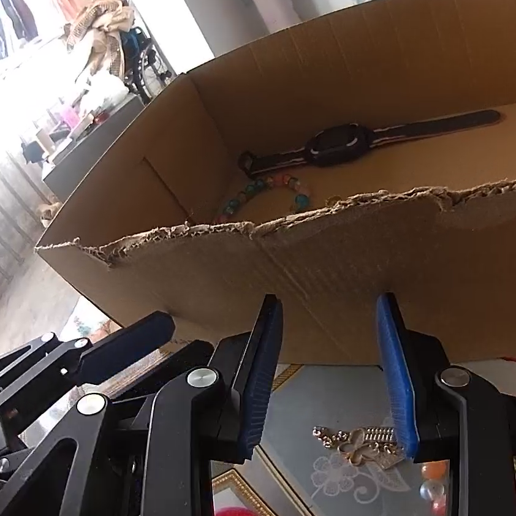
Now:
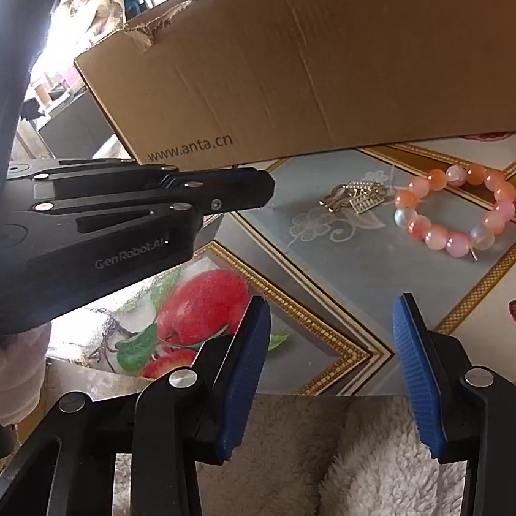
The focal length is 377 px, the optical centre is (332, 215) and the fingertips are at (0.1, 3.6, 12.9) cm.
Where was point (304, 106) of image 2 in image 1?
[309, 337]
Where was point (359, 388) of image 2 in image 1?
out of view
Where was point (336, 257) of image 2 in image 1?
out of view
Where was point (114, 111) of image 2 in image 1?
[92, 297]
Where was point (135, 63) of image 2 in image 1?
[102, 274]
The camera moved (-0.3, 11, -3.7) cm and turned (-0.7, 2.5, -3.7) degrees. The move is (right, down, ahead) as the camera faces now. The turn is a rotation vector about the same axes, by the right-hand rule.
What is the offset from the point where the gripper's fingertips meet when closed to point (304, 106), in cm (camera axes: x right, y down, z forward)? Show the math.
Match in image 1: (309, 337)
Lens distortion: small
Without the rotation = (309, 337) rotated by (0.7, -2.5, 3.7) degrees = (285, 330)
Disparity in y = 330 - 106 = 224 px
Pixels from centre = 330 - 215 = 115 px
Depth = (focal length · move down - pixels from centre · move ahead) / disparity = (377 · 11 - 115 · (-3.7)) / 224 = (4147 - (-425.5)) / 224 = 4572.5 / 224 = 20.4 cm
Right of the camera ≈ -1.6 cm
Down from the camera ≈ -6.1 cm
Offset = (right, down, depth) - fingertips = (-1.6, -6.1, 20.4) - (0.1, 3.6, 12.9) = (-1.7, -9.7, 7.5) cm
Is that point where the fingertips would close? no
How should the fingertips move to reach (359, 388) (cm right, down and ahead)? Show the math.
Match in image 1: out of view, so can't triangulate
Estimated depth ≈ 11.6 cm
Right of the camera ≈ 0.9 cm
Down from the camera ≈ 5.8 cm
Offset = (right, down, depth) - fingertips = (0.9, 5.8, 11.6) - (0.1, 3.6, 12.9) = (0.8, 2.2, -1.3) cm
Is that point where the fingertips would close? maybe
